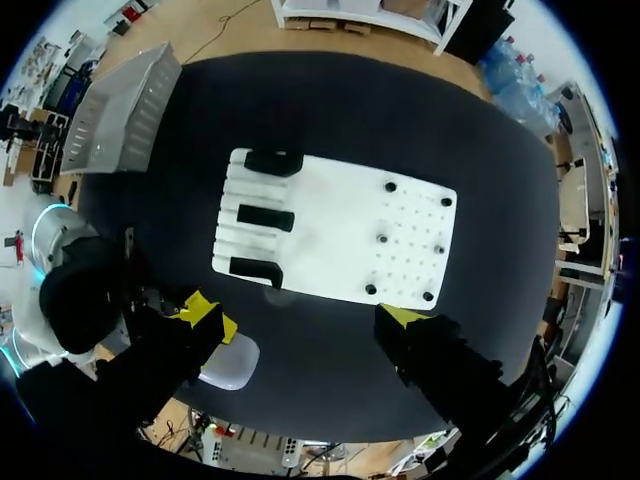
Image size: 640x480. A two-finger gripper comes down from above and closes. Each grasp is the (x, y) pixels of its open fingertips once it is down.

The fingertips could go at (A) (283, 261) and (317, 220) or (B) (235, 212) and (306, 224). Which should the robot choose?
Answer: B

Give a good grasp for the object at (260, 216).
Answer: [[266, 236], [273, 199]]

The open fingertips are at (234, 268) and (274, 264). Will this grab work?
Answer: No

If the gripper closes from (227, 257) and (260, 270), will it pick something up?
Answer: No

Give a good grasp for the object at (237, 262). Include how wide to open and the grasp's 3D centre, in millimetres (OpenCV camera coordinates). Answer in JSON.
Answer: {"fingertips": [[258, 284], [262, 250]], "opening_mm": 41, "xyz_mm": [-53, 40, 237]}

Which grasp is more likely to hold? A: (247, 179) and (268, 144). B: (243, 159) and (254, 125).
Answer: A

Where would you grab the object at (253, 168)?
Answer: [[270, 185], [281, 147]]

